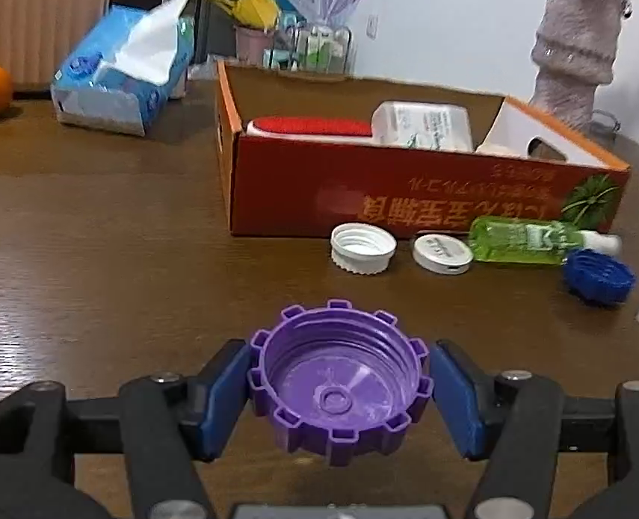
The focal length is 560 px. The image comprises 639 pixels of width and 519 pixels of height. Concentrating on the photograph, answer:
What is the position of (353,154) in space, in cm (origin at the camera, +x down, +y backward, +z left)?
(-6.7, -34.9, -2.2)

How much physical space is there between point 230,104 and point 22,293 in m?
0.192

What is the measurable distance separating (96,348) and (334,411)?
0.155 meters

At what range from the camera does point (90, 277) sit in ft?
0.988

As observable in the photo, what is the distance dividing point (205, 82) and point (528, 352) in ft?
1.937

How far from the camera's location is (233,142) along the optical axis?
1.097 feet

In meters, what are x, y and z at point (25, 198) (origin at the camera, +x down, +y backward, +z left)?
(-0.041, -0.366, 0.215)

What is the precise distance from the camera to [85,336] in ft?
0.847

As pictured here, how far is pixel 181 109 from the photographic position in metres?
0.598

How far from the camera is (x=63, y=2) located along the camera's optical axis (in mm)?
521

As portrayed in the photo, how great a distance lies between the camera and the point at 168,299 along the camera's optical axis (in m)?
0.296

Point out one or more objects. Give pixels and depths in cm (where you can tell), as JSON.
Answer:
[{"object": "purple notched plastic bottle cap", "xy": [338, 383], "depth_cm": 15.2}, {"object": "red cardboard box", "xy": [421, 195], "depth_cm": 37.7}, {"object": "white tub", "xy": [424, 124], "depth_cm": 48.3}, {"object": "green clear bottle", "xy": [525, 233]}, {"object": "blue ridged cap", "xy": [601, 278], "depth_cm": 35.3}, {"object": "brown wooden bench", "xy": [10, 255], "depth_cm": 30.4}]

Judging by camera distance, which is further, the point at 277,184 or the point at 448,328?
the point at 277,184

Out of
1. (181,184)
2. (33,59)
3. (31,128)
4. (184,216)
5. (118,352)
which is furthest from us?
(33,59)

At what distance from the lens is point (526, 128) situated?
555 mm

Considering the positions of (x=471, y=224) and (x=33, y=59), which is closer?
(x=471, y=224)

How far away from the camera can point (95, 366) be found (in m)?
0.242

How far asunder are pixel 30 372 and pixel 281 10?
103.14 inches
